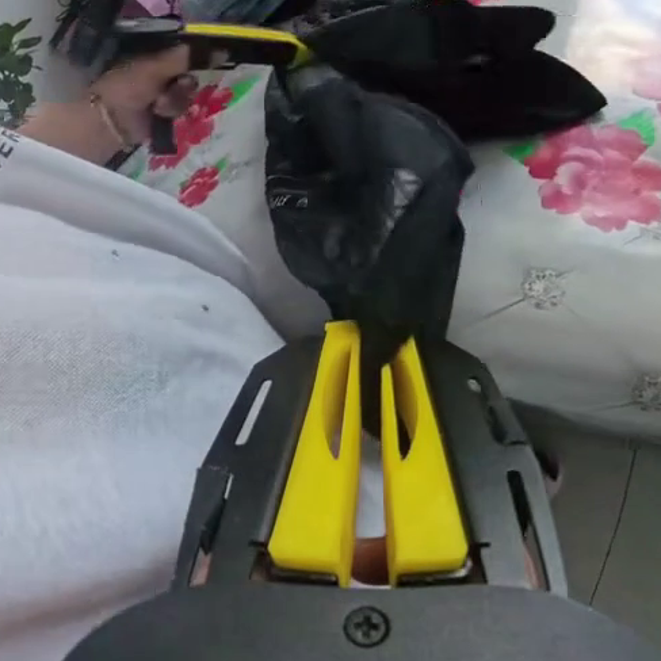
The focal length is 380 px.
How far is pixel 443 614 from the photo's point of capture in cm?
4.4

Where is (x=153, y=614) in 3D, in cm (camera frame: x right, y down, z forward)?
(-2.8, 4.4, 4.6)

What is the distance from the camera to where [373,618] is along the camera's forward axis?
0.151 ft

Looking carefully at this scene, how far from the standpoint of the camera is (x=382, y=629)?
45 mm

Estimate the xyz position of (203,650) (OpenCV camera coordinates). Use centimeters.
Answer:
(-1.9, 4.6, 4.2)

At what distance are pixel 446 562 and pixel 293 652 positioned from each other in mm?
30

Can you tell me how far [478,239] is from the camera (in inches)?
12.79

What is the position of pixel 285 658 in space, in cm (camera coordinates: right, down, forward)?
(-0.7, 4.5, 4.1)

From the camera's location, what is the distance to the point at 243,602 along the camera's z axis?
48 millimetres

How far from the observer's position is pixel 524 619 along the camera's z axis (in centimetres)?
4.1

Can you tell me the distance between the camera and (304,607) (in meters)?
0.05

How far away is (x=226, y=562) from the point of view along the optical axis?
0.06 meters

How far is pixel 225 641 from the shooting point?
4.3 centimetres

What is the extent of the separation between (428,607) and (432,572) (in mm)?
13

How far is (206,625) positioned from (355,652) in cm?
2.2
